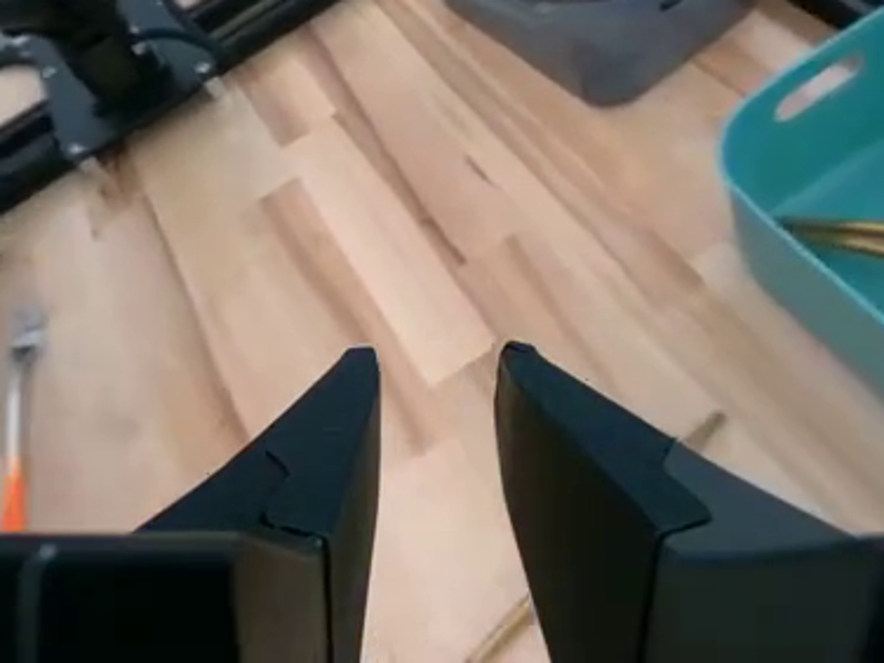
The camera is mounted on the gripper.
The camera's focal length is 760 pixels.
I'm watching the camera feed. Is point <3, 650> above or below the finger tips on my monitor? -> below
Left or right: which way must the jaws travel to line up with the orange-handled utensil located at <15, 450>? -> left
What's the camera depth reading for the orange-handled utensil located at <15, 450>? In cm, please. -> 43.3
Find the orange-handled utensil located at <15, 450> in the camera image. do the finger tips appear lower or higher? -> higher
